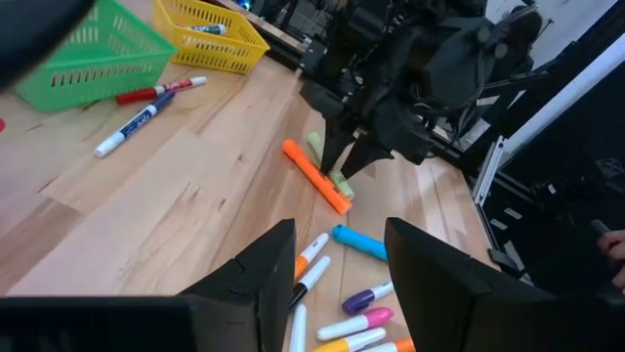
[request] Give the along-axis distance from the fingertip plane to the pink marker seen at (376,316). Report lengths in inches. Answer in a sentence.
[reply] Ignoring sideways offset, the pink marker seen at (376,316) is ahead of the fingertips along the tool axis by 5.3 inches.
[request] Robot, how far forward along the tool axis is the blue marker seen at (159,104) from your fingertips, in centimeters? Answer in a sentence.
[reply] The forward distance from the fingertips along the gripper's pointing direction to the blue marker seen at (159,104) is 26.2 centimeters.
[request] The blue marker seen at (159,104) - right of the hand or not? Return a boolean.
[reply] False
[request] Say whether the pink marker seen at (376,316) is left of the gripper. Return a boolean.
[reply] False
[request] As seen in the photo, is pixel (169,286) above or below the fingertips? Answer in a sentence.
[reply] Pixel (169,286) appears below the fingertips in the photo.
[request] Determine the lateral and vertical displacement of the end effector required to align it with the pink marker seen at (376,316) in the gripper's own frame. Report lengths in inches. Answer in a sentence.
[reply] To center the pink marker seen at (376,316) on the tool axis, the gripper moves 1.8 inches right and 6.4 inches down.
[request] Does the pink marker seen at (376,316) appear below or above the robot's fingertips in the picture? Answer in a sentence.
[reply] In the picture, the pink marker seen at (376,316) is below the robot's fingertips.
